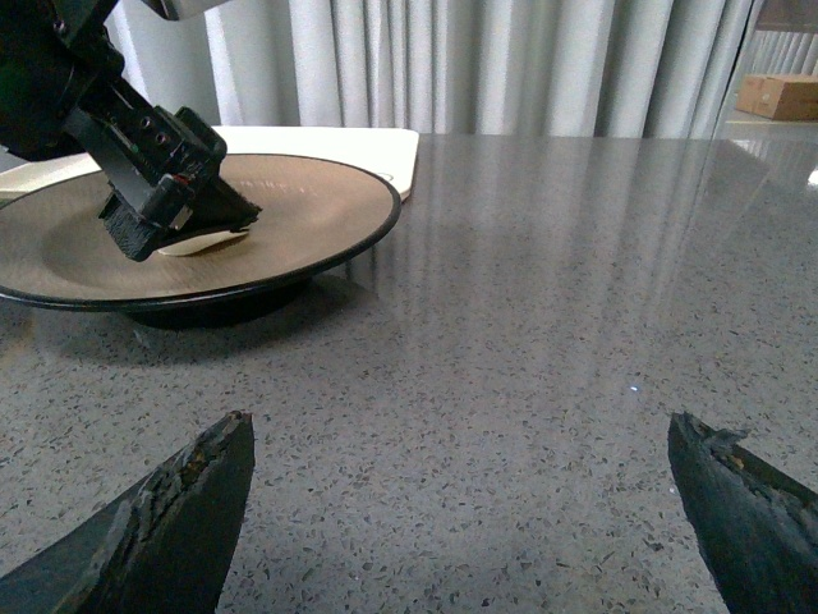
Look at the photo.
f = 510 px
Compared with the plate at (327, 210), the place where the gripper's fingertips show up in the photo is lower.
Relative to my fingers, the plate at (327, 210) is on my left.
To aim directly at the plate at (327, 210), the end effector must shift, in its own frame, down.
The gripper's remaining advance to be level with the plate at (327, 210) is 9.6 in.
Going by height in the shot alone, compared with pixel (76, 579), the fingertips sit higher.
